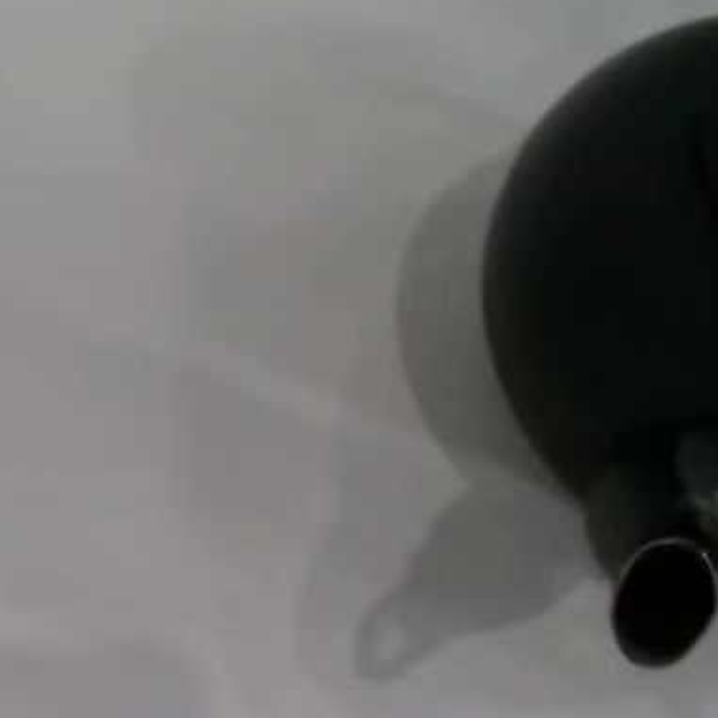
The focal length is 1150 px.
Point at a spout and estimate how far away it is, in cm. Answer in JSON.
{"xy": [667, 593], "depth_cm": 17.7}
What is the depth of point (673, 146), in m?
0.24
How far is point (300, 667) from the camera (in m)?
0.24
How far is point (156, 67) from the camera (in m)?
0.33
